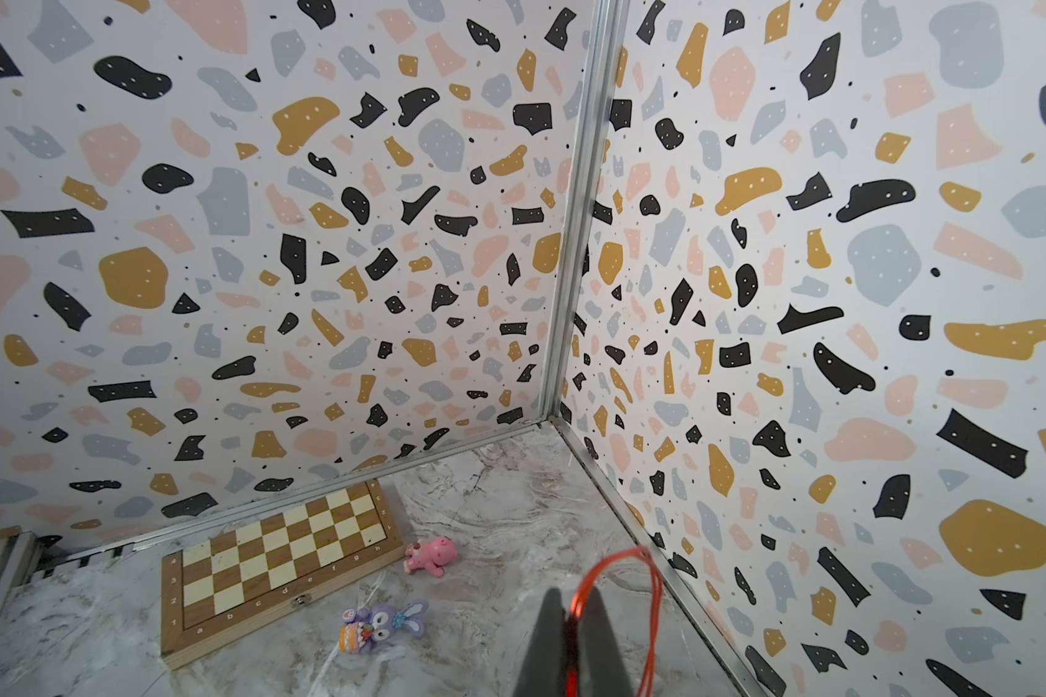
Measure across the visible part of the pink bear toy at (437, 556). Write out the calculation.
Actual span ≈ 6.5 cm
Opposite edges: (406, 553), (455, 558)
Span in the image = √((455 − 406)² + (558 − 553)²) = 49 px
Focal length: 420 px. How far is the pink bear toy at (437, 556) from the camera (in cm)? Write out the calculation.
Depth = focal length × actual span / span in the image = 420 × 6.5 / 49 = 55.7 cm
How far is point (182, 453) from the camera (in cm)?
56.5
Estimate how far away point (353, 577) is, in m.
0.529
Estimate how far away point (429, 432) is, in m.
0.767
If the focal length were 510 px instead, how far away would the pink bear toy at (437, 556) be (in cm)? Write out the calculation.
Depth = focal length × actual span / span in the image = 510 × 6.5 / 49 = 67.7 cm
